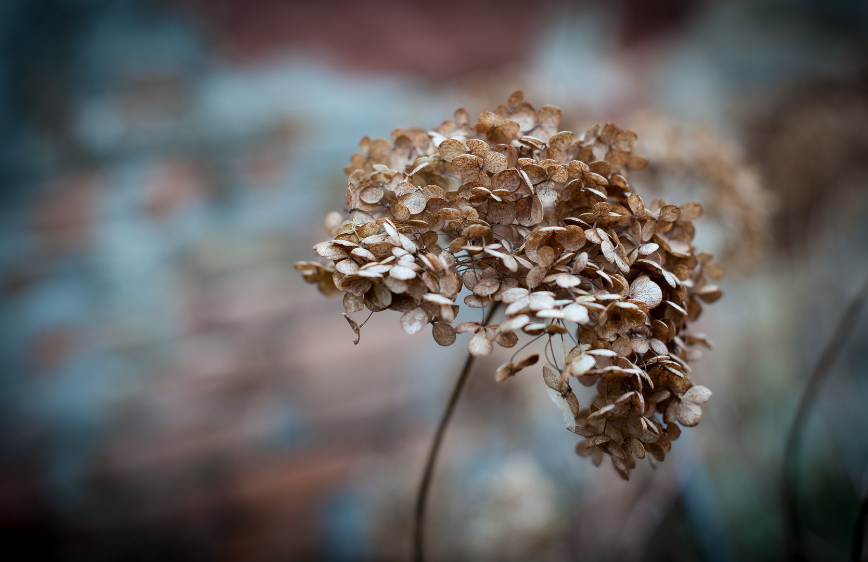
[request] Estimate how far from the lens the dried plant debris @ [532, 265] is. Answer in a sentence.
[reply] From the lens, the dried plant debris @ [532, 265] is about 177 mm away.
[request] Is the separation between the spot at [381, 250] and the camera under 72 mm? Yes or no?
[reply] No.
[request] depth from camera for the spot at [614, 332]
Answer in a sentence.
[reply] The estimated depth of the spot at [614, 332] from the camera is 168 mm.
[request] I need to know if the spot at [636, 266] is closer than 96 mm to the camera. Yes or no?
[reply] No.
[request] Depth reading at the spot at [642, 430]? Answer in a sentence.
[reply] The camera depth at the spot at [642, 430] is 168 mm.
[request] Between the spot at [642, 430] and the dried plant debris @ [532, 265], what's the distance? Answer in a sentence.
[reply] The distance from the spot at [642, 430] to the dried plant debris @ [532, 265] is 65 mm.
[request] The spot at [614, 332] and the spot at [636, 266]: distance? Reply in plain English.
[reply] Straight-line distance, the spot at [614, 332] to the spot at [636, 266]: 31 mm.
